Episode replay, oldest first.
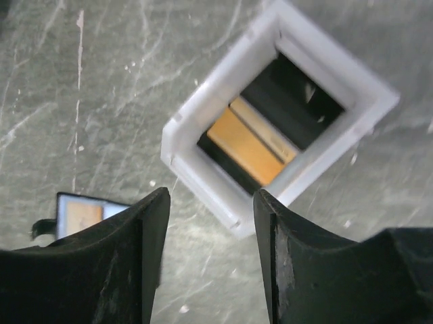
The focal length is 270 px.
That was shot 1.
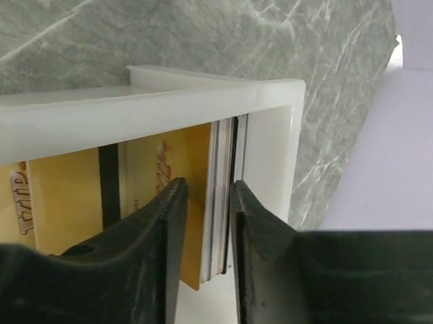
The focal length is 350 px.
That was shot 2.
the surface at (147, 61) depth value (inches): 7.0
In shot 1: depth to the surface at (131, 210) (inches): 4.2
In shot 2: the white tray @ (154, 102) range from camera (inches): 3.8
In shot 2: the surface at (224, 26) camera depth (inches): 8.4
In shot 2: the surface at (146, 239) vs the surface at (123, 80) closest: surface at (146, 239)
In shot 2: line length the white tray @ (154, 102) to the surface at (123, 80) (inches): 3.2
